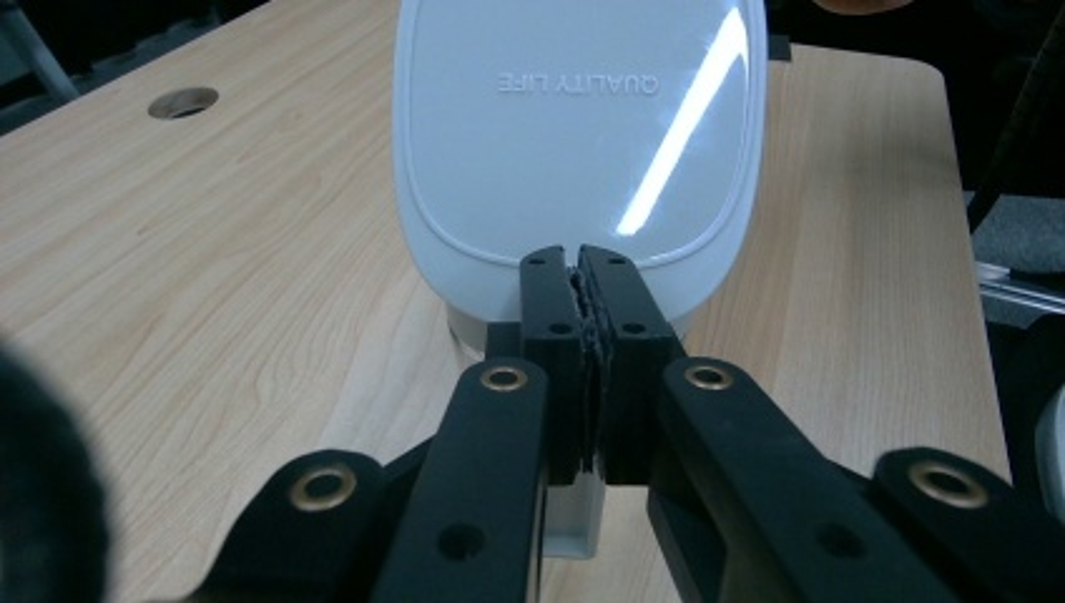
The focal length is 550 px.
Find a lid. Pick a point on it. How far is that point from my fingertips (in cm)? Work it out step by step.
Where the fingertips would meet: at (581, 311), depth: about 11.2 cm
Lid: at (578, 124), depth: about 12.8 cm
Ahead = object depth - fingertip depth = 12.8 - 11.2 = 1.6 cm
Right of the fingertips: about 0.1 cm
Down from the fingertips: about -4.4 cm
Total distance = sqrt(ahead^2 + right^2 + down^2) = sqrt(1.6^2 + 0.1^2 + (-4.4)^2) = 4.7 cm
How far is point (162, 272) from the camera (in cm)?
28.1
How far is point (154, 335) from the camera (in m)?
0.252
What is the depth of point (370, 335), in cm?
24.9
